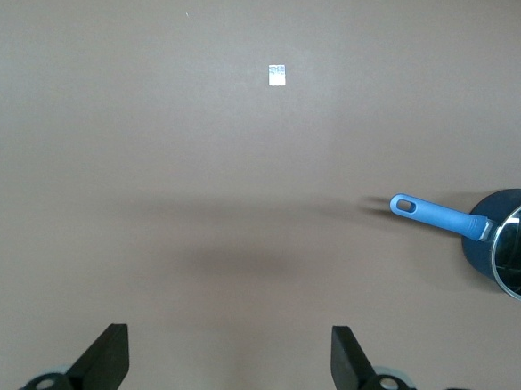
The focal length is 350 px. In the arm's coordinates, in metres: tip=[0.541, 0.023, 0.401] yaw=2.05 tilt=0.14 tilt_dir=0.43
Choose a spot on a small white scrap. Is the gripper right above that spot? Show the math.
Small white scrap: pixel (277, 70)
Spot straight below the gripper: (247, 183)
Error right in the image ≈ 0.048 m
Error up in the image ≈ 0.173 m
Image right, in the arm's axes = (cos(yaw), sin(yaw)) = (cos(2.05), sin(2.05)) = (-0.461, 0.887)
Image up, in the arm's axes = (-sin(yaw), cos(yaw)) = (-0.887, -0.461)
Move = error right · image right + error up · image up = 0.048 · (-0.461, 0.887) + 0.173 · (-0.887, -0.461) = (-0.176, -0.037) m
Goal = tip + move = (0.541, 0.023) + (-0.176, -0.037) = (0.365, -0.014) m
Length of the move = √((-0.176)² + (-0.037)²) = 0.180 m
Lined up (within 0.02 m)? 0.180 ≥ 0.02, so no
